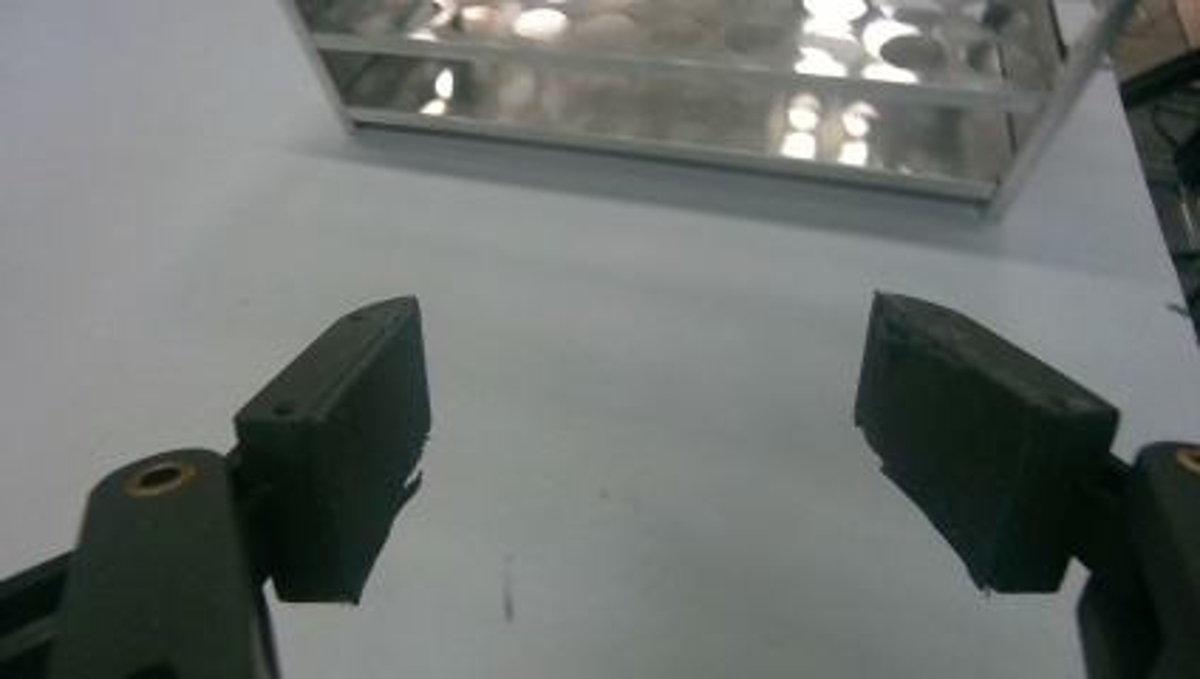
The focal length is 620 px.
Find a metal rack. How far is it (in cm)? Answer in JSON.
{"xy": [892, 94], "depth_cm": 17.3}
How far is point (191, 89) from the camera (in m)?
0.280
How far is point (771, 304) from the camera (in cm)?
18.3
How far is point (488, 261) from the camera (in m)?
0.202
